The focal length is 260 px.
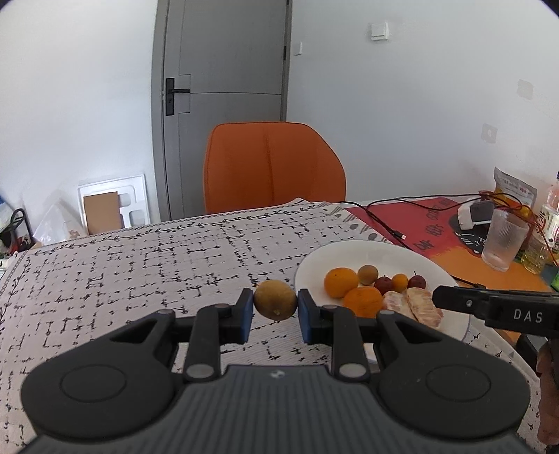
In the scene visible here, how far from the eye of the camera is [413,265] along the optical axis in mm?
315

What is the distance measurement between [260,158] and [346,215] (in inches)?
14.67

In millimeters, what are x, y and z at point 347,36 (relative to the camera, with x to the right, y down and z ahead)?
(345, -964, 968)

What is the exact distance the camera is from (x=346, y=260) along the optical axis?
0.33 m

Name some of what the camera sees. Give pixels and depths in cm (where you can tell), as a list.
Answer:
- orange chair (273, 168): 79.3 cm
- glass (503, 245)
- white plate (377, 251): 33.8 cm
- brownish-yellow round fruit (274, 299): 13.9 cm

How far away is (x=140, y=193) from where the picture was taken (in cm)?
145.5

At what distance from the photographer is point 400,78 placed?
799 mm

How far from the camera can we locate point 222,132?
2.212ft

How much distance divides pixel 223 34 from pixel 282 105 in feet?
2.12

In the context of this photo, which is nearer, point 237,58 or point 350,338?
point 350,338

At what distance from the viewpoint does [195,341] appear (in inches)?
2.88

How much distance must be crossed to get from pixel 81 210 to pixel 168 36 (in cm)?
118.9

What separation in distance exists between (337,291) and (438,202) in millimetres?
594

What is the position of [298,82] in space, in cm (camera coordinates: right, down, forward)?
(13.6, -95.1, 144.1)

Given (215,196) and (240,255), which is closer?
(240,255)

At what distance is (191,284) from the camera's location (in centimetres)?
30.2

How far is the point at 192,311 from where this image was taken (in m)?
0.26

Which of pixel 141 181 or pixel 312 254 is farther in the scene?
pixel 141 181
